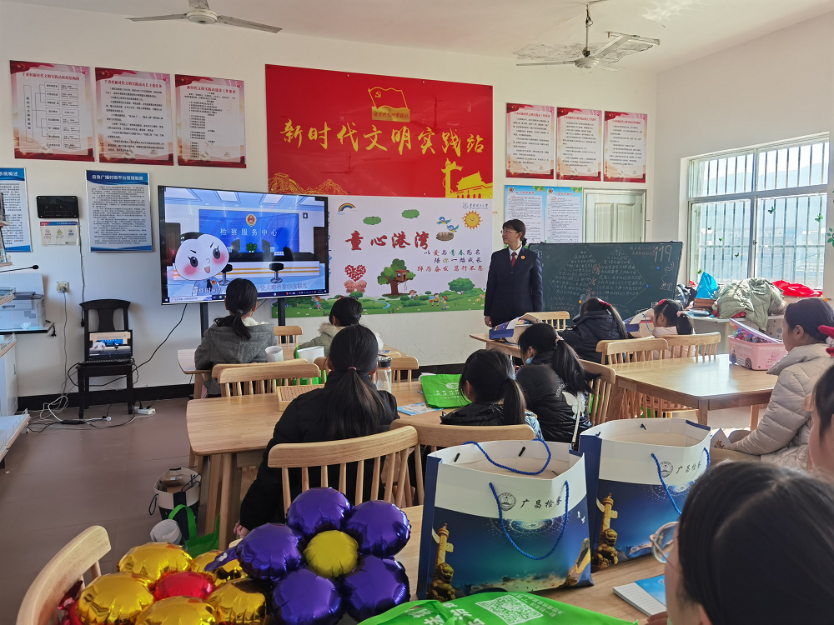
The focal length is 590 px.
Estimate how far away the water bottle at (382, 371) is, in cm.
219.9
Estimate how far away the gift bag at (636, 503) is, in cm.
96.3
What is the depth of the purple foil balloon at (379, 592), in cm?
74.7
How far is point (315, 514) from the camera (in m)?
0.825
